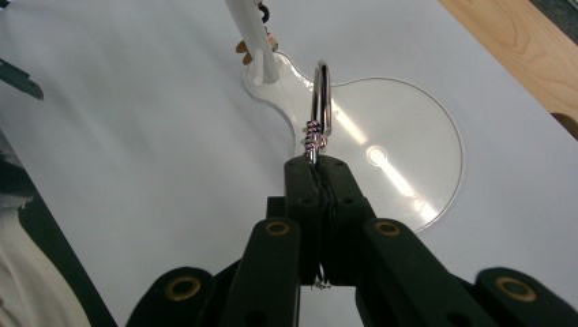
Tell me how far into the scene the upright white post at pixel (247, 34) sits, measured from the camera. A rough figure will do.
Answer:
233 mm.
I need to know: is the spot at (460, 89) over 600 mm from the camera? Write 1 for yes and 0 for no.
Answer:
0
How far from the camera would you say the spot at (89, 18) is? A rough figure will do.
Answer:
375 mm.
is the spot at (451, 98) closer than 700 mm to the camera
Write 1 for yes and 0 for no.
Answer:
1
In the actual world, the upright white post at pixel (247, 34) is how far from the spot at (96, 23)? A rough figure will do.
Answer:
265 mm.
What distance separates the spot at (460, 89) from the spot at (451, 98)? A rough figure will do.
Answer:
14 mm.
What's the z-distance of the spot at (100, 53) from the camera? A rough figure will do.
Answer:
368 mm.
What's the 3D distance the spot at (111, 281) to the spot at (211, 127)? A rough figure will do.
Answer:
209 mm.
